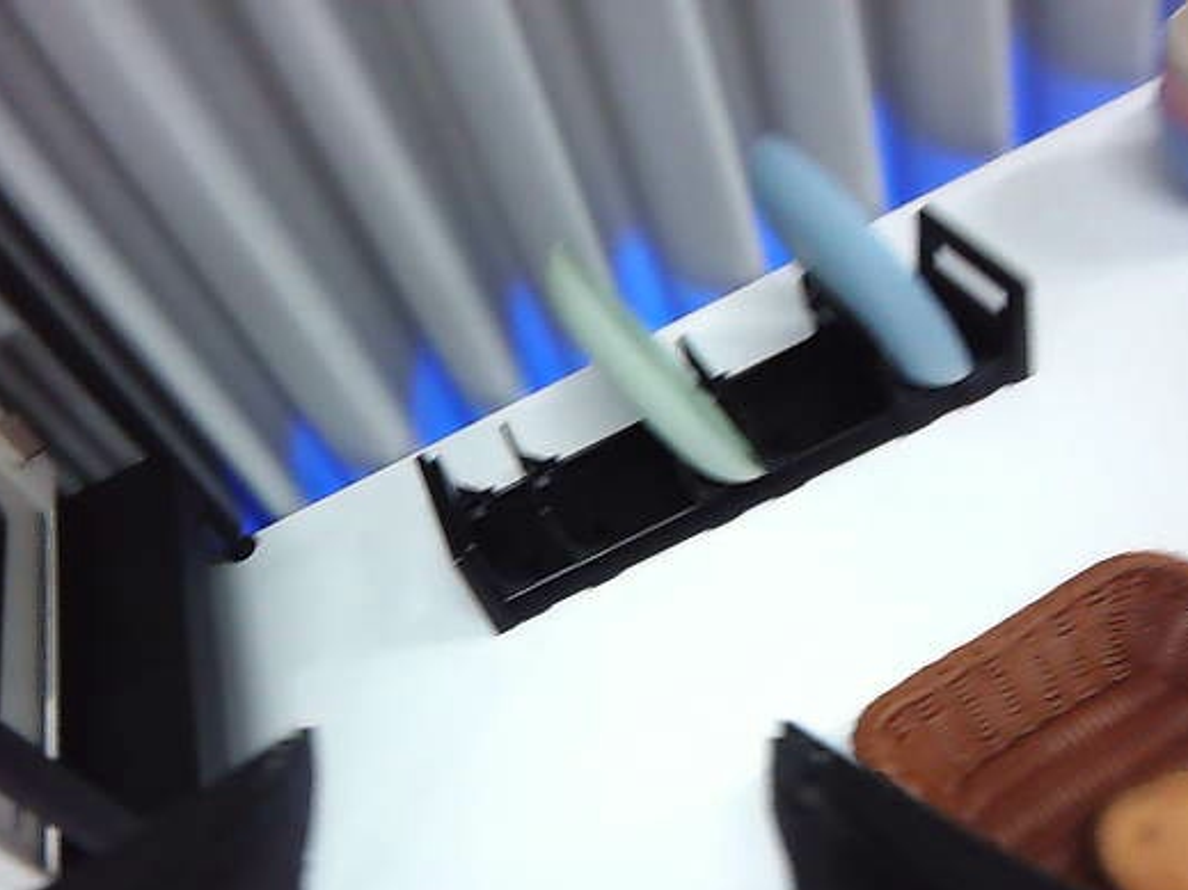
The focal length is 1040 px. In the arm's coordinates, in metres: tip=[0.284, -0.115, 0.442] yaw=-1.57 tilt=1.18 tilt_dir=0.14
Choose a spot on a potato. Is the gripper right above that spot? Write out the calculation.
Potato: pixel (1179, 836)
Where the gripper would land: below the picture
Error right in the picture ~ 0.163 m
Error up in the picture ~ 0.150 m
Picture right, in the arm's axes = (cos(yaw), sin(yaw)) = (cos(-1.57), sin(-1.57)) = (0.001, -1.000)
Picture up, in the arm's axes = (-sin(yaw), cos(yaw)) = (1.000, 0.001)
Move = error right * picture right + error up * picture up = 0.163 * (0.001, -1.000) + 0.150 * (1.000, 0.001) = (0.150, -0.163) m
Target = tip + move = (0.284, -0.115) + (0.150, -0.163) = (0.434, -0.278) m
Distance to move = sqrt(0.150**2 + (-0.163)**2) = 0.222 m
Lined up (within 0.02 m)? 0.222 >= 0.02, so no
